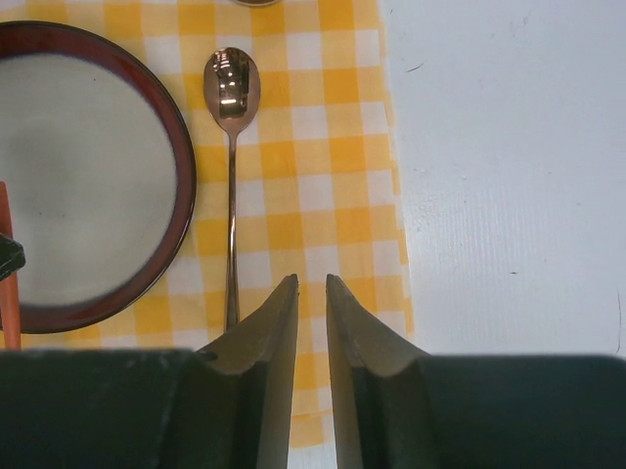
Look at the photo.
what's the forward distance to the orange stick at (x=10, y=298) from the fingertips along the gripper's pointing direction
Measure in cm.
2.5 centimetres
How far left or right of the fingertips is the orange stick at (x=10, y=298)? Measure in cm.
left: 16.4 centimetres
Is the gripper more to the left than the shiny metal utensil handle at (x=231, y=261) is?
no
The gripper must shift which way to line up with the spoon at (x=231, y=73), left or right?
left
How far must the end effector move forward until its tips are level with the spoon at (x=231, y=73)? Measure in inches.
6.3 inches
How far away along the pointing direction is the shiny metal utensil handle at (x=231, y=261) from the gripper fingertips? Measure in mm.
80 millimetres
